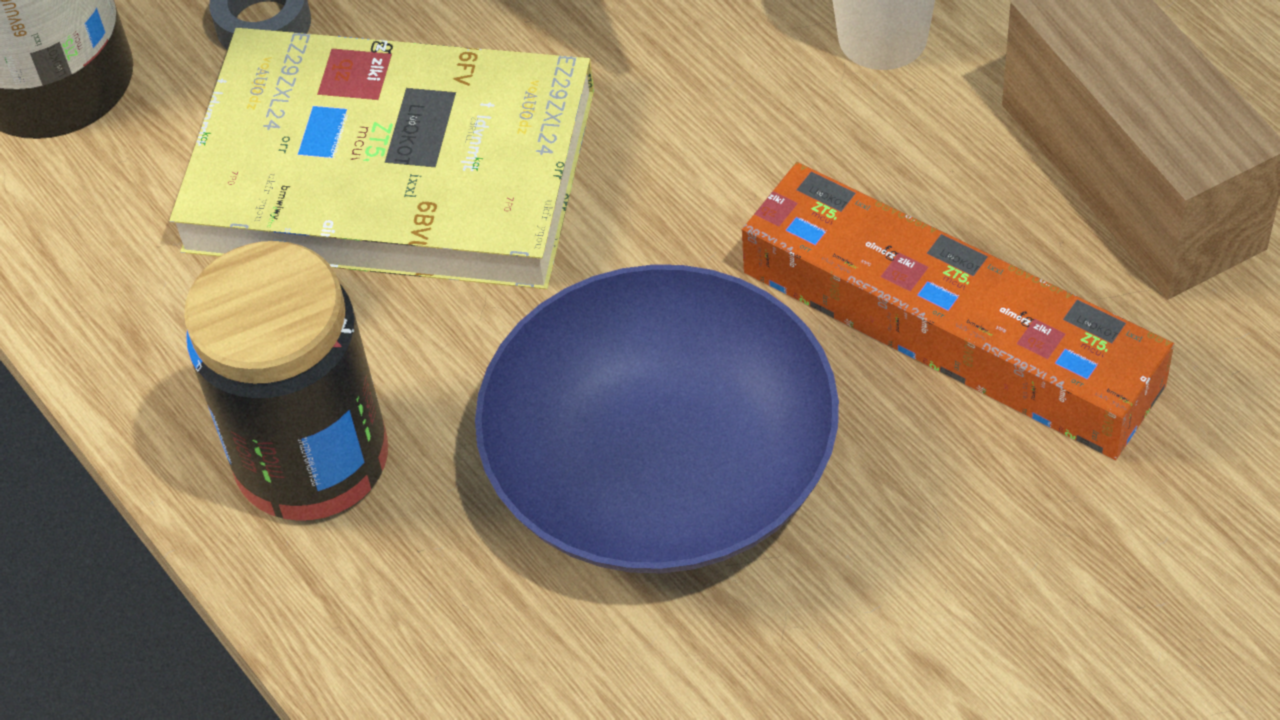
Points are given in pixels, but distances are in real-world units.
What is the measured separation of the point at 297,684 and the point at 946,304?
1.133 feet

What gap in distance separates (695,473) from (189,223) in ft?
0.94

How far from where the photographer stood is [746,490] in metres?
1.17

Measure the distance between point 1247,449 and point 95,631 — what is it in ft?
3.37

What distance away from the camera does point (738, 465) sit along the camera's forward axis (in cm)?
117.3

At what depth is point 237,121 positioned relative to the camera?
4.212 ft

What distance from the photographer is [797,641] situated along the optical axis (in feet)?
3.69

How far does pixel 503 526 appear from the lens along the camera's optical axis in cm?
116.8

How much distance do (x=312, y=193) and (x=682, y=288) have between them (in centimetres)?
19.7

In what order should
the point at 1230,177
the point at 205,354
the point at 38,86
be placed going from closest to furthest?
the point at 205,354 < the point at 1230,177 < the point at 38,86

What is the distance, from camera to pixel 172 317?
124.9cm

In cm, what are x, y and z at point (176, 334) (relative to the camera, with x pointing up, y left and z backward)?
(1.3, 22.8, -124.3)

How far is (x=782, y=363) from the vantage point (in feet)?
3.88

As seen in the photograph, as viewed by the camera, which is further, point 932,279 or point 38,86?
point 38,86

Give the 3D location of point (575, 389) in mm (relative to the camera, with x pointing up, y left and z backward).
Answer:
(-14, 31, -1198)

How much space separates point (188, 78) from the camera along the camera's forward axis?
4.390 feet

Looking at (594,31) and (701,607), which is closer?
(701,607)
